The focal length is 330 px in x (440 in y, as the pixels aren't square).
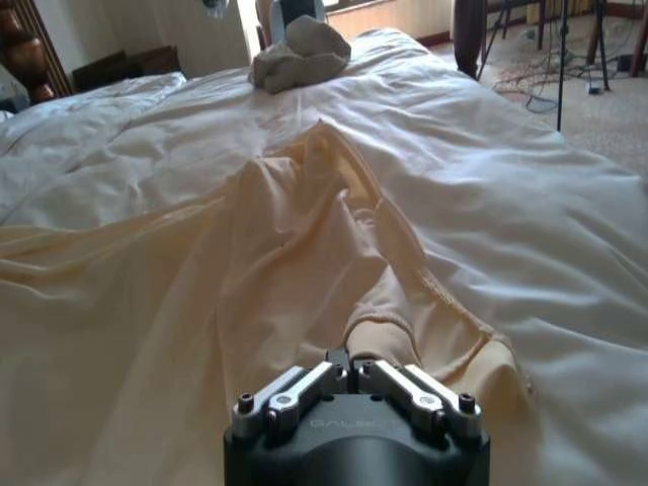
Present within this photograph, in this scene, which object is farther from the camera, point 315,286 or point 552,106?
point 552,106

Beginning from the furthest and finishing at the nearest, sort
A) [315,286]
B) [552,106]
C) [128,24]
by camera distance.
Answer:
[128,24], [552,106], [315,286]

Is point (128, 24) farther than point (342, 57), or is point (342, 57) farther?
point (128, 24)

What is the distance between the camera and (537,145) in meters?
0.466

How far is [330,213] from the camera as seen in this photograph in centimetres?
38.1

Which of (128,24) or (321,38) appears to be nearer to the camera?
(321,38)

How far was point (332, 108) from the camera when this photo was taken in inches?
30.13

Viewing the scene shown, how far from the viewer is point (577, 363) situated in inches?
9.08

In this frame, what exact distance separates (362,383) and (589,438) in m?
0.151

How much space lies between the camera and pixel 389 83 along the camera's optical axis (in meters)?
0.818

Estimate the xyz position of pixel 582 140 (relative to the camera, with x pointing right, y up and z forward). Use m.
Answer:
(1.312, 0.421, 1.677)

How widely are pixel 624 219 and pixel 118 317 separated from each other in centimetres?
54.3

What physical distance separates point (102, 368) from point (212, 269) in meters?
0.133

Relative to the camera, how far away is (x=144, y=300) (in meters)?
0.366

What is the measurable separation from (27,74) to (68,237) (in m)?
1.872

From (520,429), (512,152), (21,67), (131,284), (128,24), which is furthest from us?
(128,24)

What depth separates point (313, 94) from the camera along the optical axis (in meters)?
0.876

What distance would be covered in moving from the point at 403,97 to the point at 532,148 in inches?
12.70

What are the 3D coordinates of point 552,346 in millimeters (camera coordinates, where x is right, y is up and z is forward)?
(169, -55, 245)

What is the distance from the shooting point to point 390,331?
0.687 ft

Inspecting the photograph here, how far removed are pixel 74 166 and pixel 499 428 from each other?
1.029m

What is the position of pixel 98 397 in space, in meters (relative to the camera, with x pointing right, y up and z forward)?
(-0.224, -0.109, 0.319)

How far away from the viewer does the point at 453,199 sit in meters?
0.405
